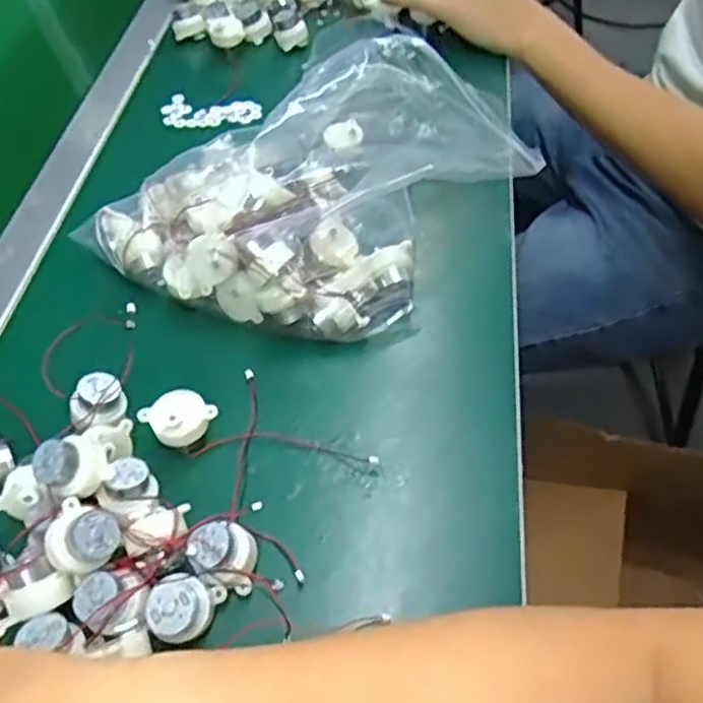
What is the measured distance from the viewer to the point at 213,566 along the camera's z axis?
0.356 meters

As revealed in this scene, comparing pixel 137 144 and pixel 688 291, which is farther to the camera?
pixel 688 291

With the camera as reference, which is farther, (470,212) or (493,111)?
(493,111)

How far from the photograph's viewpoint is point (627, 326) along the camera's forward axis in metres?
0.777

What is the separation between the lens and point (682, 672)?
27.9 centimetres

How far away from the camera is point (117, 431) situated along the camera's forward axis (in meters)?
0.408

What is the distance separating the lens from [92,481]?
373mm

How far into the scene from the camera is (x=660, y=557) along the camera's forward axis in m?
0.945

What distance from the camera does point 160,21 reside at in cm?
72.1

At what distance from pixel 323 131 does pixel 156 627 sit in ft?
1.329

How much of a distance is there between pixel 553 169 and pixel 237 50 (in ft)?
1.453

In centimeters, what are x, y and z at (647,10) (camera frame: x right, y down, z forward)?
(72.1, -83.0, 173.9)

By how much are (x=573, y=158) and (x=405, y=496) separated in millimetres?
613

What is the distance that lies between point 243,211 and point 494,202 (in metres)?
0.207

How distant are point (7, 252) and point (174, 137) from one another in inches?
6.91

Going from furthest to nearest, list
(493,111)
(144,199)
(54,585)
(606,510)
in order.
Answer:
(606,510)
(493,111)
(144,199)
(54,585)

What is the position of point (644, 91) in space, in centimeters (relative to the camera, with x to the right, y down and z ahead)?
(25.0, -22.2, 61.0)

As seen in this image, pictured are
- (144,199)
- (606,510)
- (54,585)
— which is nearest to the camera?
(54,585)

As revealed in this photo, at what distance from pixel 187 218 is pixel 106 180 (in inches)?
5.75

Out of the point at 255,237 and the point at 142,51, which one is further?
the point at 142,51

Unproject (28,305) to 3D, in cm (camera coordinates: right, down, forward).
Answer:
(-22.7, -3.3, 50.2)

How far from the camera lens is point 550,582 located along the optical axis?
100.3 centimetres

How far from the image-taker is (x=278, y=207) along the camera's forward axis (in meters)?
0.468
